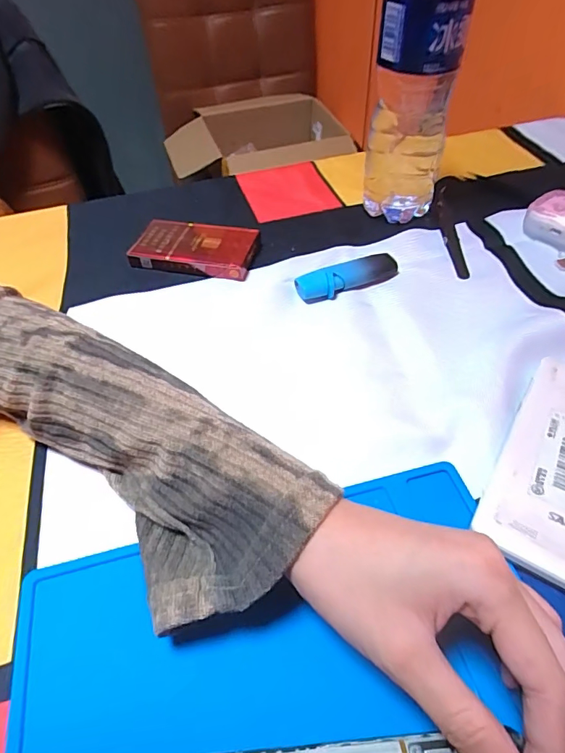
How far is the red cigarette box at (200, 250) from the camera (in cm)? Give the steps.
Edge pixels: (132, 244), (253, 256)
True size: about 10.4 cm
Size in pixels = sqrt((253 - 132)^2 + (256 - 244)^2) = 122 px
Focal length: about 460 px
Distance = focal length * true size / size in pixels = 460 * 10.4 / 122 = 39.2 cm
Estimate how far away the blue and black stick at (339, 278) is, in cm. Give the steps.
Edge pixels: (298, 293), (396, 261)
True size: about 8.1 cm
Size in pixels = sqrt((396 - 298)^2 + (293 - 261)^2) = 103 px
Distance = focal length * true size / size in pixels = 460 * 8.1 / 103 = 36.2 cm
